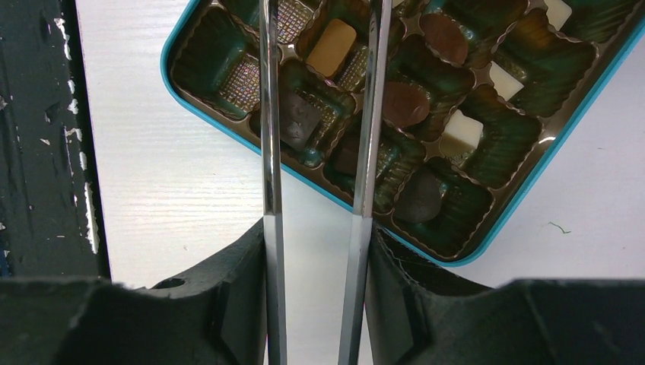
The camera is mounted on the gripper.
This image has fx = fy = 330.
How far is it from the fingertips to the long metal tweezers at pixel (270,152) in cm?
Answer: The gap is 4.8 cm.
How far off are the gripper fingertips from the box at pixel (208,53) in cm?
Answer: My estimate: 10.6 cm.
